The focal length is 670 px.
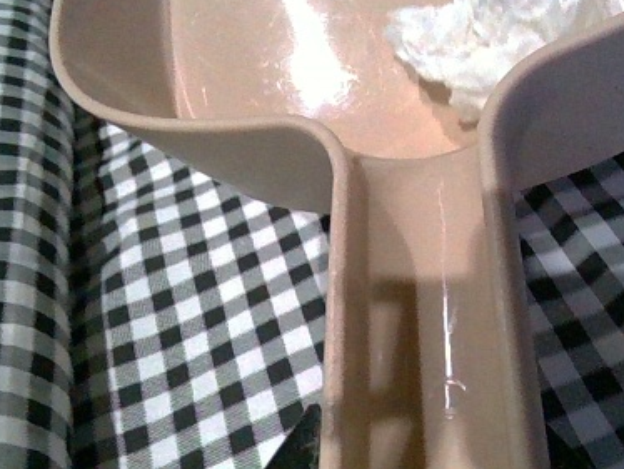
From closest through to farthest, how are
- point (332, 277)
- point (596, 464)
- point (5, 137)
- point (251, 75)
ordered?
point (332, 277), point (596, 464), point (251, 75), point (5, 137)

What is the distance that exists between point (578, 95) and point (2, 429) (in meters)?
0.20

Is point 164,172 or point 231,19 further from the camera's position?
point 164,172

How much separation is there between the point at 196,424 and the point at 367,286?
0.17 meters

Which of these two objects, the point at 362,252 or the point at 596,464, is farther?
the point at 596,464

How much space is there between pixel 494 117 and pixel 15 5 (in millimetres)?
386

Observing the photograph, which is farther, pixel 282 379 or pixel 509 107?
pixel 282 379

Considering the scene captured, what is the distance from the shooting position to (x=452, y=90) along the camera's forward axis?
19.3 centimetres

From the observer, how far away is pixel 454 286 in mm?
109

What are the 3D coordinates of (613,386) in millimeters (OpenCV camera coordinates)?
(99, 50, 209)

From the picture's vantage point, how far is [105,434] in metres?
0.27

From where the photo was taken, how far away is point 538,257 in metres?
0.25

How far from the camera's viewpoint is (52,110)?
366 millimetres

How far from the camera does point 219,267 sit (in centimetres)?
30.5

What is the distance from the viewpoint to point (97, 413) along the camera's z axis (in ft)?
0.90

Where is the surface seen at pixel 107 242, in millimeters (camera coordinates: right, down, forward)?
(-100, 5, 337)

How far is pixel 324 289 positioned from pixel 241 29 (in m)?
0.11

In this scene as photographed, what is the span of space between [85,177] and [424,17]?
9.23 inches

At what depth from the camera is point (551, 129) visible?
12.4 cm

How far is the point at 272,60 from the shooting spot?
23.9 cm

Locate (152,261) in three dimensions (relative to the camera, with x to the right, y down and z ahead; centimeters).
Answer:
(-7.4, 1.3, 31.8)

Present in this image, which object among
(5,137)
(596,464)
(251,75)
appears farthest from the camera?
(5,137)

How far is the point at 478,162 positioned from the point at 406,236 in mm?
18
